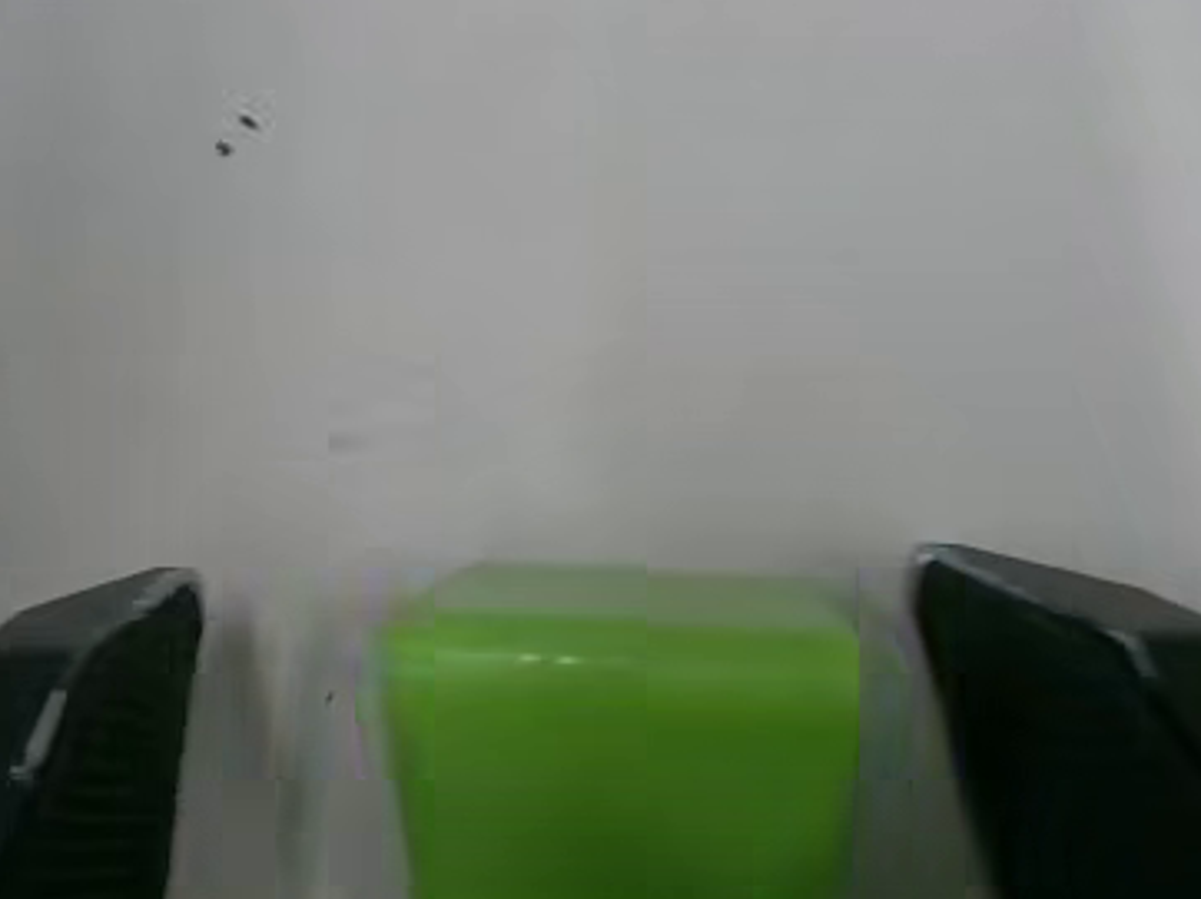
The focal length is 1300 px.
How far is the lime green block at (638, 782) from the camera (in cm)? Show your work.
Physical size: about 3.0 cm
Opposite edges: (392, 775), (853, 789)
Size in the image = sqrt((853 - 392)^2 + (789 - 775)^2) = 461 px
Depth = focal length * physical size / size in the image = 1300 * 3.0 / 461 = 8.5 cm
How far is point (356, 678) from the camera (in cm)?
10.7
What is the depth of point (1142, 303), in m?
0.11
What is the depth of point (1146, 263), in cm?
11.4
